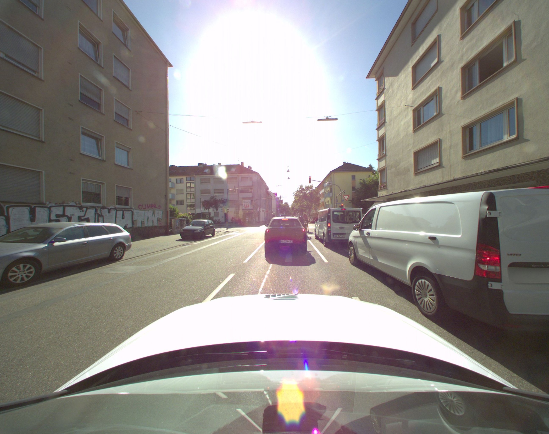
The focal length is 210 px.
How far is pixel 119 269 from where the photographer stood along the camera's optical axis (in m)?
6.47

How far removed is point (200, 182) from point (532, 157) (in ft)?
176

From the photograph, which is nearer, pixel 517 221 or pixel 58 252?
pixel 517 221

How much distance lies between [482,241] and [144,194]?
18.4 metres

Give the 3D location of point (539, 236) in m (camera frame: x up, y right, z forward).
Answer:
(-0.23, 2.92, 2.30)

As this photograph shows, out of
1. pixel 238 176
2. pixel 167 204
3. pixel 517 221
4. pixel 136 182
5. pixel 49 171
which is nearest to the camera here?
pixel 517 221

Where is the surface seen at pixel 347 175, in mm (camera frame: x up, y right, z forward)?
(9534, 16868, 49806)

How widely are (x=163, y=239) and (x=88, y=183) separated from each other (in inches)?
208

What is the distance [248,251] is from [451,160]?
432 inches

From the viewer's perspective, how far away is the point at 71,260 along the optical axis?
6.16 m

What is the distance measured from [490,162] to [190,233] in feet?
54.5

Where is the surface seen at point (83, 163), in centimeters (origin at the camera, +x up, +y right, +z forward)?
(275, -1049, 1105)

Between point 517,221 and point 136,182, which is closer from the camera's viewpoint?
point 517,221

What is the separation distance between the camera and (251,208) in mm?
49809

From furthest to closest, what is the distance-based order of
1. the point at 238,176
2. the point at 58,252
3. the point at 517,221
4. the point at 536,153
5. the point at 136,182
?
the point at 238,176 → the point at 136,182 → the point at 536,153 → the point at 58,252 → the point at 517,221

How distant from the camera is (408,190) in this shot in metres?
12.3

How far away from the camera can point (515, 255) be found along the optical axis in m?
2.28

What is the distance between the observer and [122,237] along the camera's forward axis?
8.24 m

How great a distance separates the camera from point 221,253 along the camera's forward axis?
8.82 meters

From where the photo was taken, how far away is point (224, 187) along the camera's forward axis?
51510mm

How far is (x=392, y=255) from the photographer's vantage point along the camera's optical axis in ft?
13.4

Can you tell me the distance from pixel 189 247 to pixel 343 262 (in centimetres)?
805

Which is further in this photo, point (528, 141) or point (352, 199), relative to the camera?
point (352, 199)
